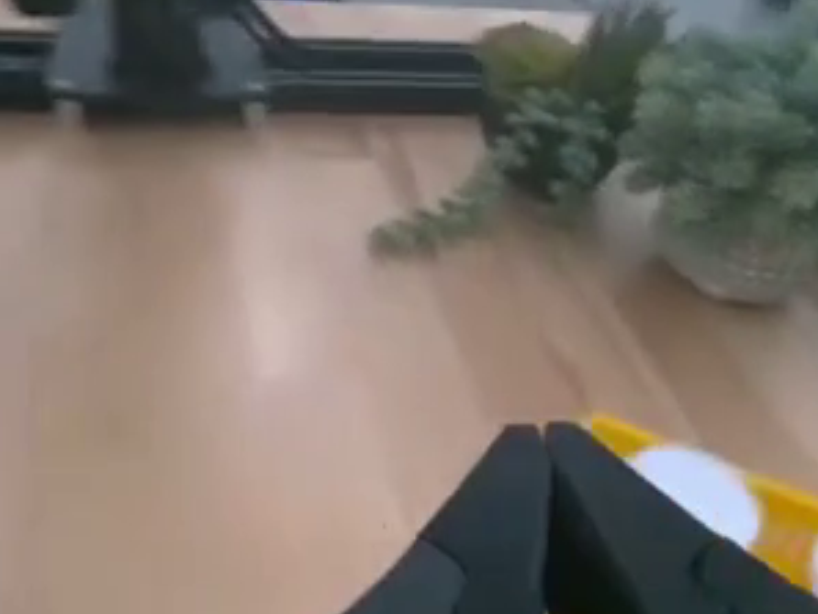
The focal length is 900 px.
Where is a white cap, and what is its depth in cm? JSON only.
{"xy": [689, 472], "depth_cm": 28.5}
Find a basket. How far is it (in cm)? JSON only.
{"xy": [800, 513], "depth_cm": 30.1}
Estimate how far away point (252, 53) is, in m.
0.565
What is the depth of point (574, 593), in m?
0.084
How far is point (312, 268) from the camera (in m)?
0.448
